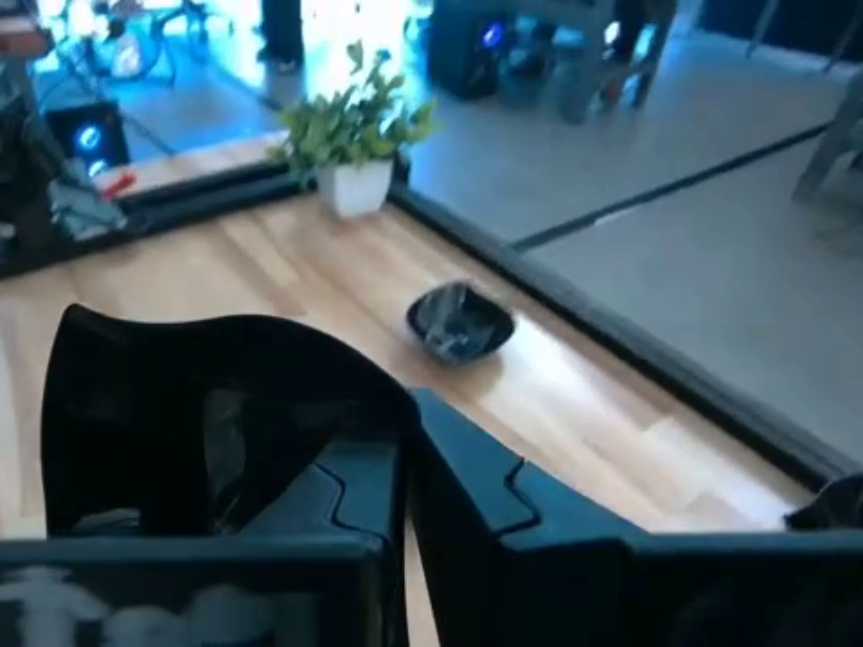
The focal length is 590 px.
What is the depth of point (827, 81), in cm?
385.8
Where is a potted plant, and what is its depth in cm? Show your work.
Pixel: (353, 128)
Endpoints: (314, 178), (404, 78)
Span in the image = √((404 − 314)² + (178 − 78)²) = 135 px
Actual span ≈ 14.0 cm
Depth = focal length × actual span / span in the image = 590 × 14.0 / 135 = 61.2 cm
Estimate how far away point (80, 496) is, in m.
0.131
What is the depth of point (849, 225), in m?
2.408
